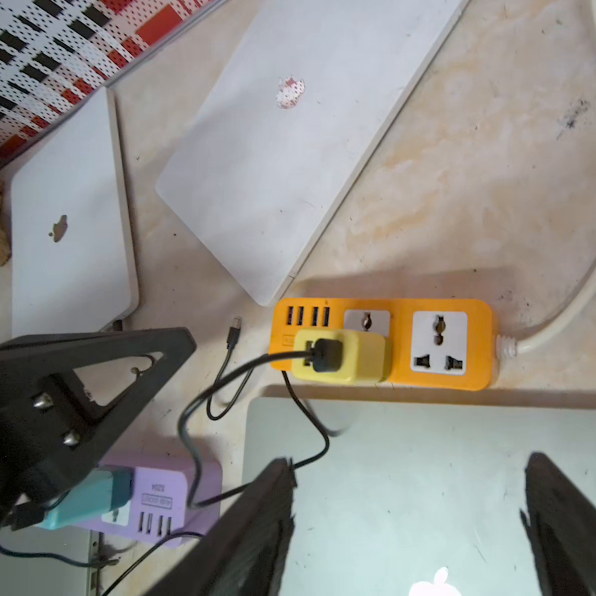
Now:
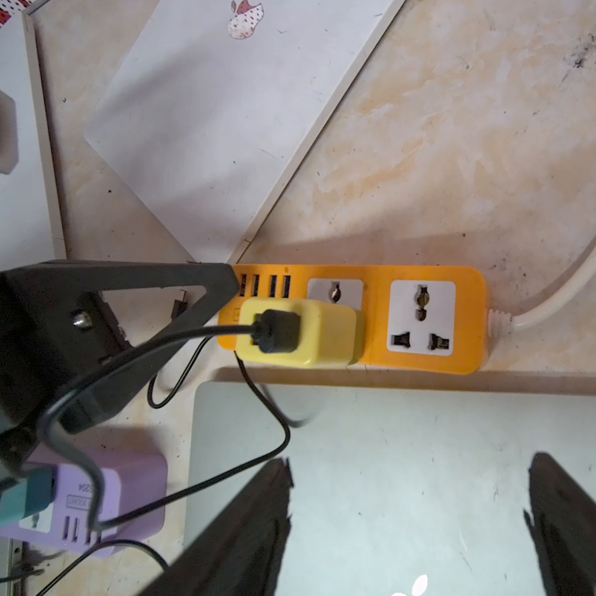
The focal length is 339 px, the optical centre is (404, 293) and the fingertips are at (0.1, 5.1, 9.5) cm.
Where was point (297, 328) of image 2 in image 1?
[340, 352]
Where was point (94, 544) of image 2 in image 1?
[164, 536]
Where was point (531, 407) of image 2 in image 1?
[535, 419]
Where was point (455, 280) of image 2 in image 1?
[467, 311]
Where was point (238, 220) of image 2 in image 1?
[284, 259]
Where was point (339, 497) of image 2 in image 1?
[370, 497]
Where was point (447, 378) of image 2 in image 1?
[462, 394]
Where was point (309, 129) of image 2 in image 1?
[344, 182]
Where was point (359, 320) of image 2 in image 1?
[387, 345]
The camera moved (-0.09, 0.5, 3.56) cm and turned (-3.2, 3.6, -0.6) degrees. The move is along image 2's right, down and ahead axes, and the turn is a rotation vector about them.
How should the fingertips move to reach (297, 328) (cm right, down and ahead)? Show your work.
In image 1: (340, 352)
Lens distortion: small
Corrected for the turn = (340, 352) rotated by (3.2, -3.6, 0.6) degrees = (318, 333)
Parallax in x = 318 − 297 = 21 px
Pixels from centre = 318 − 404 = -86 px
Depth = (focal length × move right − pixels from centre × move ahead) / parallax = (339 × (-0.09) − (-86) × 3.56) / 21 = (-30.51 − (-306.16)) / 21 = 275.65 / 21 = 13.1 cm
Right of the camera = (x − centre x) × depth / focal length = (297 − 404) × 13.1 / 339 = -4.1 cm
Down from the camera = (y − centre y) × depth / focal length = (328 − 293) × 13.1 / 339 = 1.4 cm
From the fingertips = (right, down, depth) − fingertips = (-4.1, 1.4, 13.1) − (0.1, 5.1, 9.5) = (-4.2, -3.7, 3.6) cm
Is that point where the fingertips would close? no
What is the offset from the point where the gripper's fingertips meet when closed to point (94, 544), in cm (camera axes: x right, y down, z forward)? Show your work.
In image 1: (164, 536)
Lens distortion: small
Corrected for the turn = (164, 536) rotated by (3.2, -3.6, 0.6) degrees = (138, 516)
Parallax in x = 138 − 94 = 44 px
Pixels from centre = 138 − 404 = -266 px
Depth = (focal length × move right − pixels from centre × move ahead) / parallax = (339 × (-0.09) − (-266) × 3.56) / 44 = (-30.51 − (-946.96)) / 44 = 916.45 / 44 = 20.8 cm
Right of the camera ≈ -19.1 cm
Down from the camera ≈ 14.4 cm
From the fingertips = (right, down, depth) − fingertips = (-19.1, 14.4, 20.8) − (0.1, 5.1, 9.5) = (-19.2, 9.3, 11.3) cm
Is that point where the fingertips would close? no
